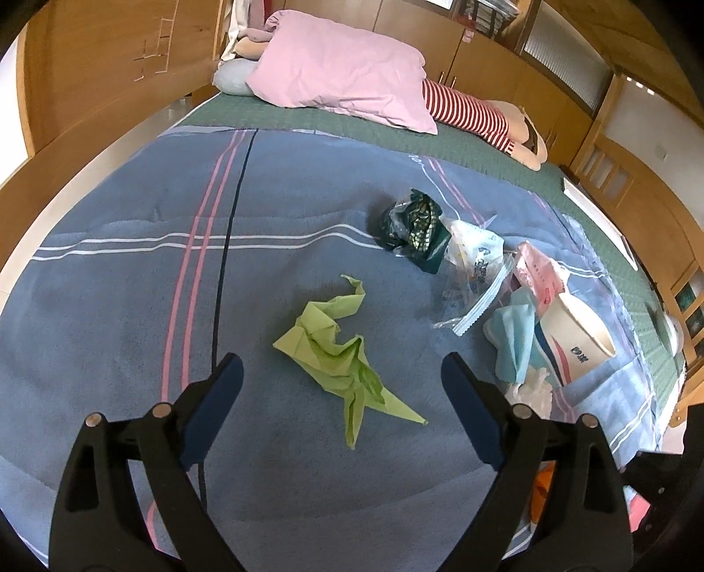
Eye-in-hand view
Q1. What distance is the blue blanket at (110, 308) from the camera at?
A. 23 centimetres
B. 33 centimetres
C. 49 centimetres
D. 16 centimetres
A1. D.

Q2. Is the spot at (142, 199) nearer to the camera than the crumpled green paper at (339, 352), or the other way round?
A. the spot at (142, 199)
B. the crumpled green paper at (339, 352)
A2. B.

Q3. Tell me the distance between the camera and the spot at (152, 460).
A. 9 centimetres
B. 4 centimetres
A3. B.

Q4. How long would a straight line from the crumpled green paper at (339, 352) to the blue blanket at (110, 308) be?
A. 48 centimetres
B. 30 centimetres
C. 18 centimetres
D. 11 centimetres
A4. C.

